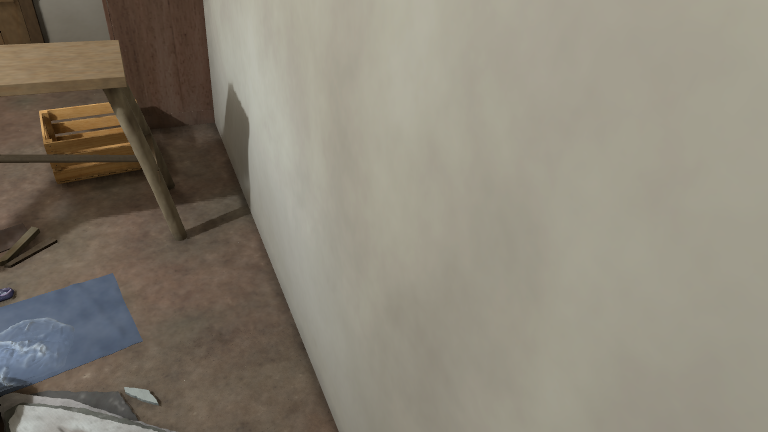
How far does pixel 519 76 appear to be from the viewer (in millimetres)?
544

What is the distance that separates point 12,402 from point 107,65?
3.302ft

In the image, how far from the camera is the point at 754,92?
13.41 inches

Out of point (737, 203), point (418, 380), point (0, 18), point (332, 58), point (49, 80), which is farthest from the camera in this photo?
point (0, 18)

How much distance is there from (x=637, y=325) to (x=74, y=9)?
3.74 m

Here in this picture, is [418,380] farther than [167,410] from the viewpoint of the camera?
No

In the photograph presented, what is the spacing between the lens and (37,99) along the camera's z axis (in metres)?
2.80

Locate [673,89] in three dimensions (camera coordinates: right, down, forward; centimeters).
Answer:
(21.7, -9.5, 39.1)

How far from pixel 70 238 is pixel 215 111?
3.280 feet

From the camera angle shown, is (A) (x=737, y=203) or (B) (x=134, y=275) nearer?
(A) (x=737, y=203)

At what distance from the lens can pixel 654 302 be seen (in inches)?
17.37

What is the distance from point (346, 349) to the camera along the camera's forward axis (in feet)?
4.29

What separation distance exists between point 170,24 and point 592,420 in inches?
98.22

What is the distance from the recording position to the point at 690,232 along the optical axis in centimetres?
40.0

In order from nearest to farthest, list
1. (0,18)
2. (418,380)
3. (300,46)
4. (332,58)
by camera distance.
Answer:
(418,380)
(332,58)
(300,46)
(0,18)

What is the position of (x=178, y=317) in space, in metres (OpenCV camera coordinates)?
(-0.704, 0.348, 1.790)

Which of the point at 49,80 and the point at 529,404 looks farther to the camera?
the point at 49,80

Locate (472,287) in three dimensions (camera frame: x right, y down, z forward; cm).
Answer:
(11.9, 9.6, 70.5)

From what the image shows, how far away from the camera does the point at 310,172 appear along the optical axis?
4.318 ft

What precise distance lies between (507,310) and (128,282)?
164.8 cm

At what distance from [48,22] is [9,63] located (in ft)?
6.79

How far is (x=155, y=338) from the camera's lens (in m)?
1.71

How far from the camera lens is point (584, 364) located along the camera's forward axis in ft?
1.75
